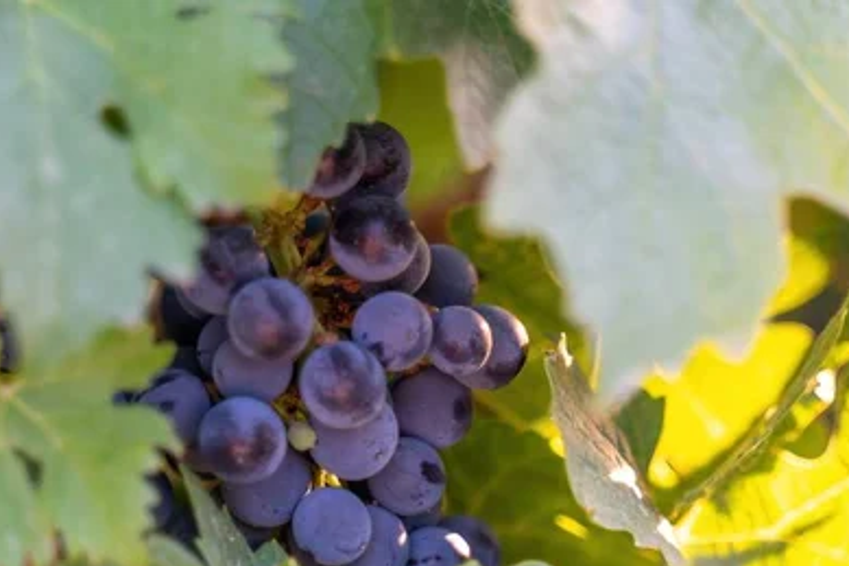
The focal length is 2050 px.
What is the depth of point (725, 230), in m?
0.302
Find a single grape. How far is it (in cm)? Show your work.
Position in the image: (225, 267)
Edges: (195, 304), (254, 232)
Size in pixels = sqrt((254 - 195)**2 + (304 - 232)**2) = 93 px
Physical size ~ 1.6 cm
Distance = focal length * physical size / size in pixels = 2050 * 1.6 / 93 = 35.3 cm
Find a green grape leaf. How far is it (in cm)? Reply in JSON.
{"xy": [18, 435], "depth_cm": 31.4}
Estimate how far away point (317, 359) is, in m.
0.357
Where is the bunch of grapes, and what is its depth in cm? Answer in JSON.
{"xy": [337, 394], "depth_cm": 35.4}
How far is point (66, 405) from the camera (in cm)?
31.5
